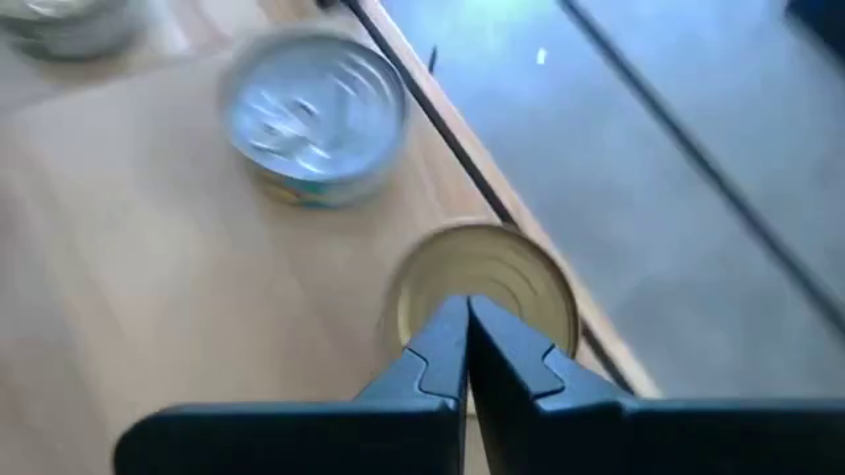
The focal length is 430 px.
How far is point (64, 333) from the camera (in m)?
0.214
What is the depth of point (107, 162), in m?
0.214
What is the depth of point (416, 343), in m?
0.077
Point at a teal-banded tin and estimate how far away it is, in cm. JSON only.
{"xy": [314, 96], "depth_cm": 20.1}
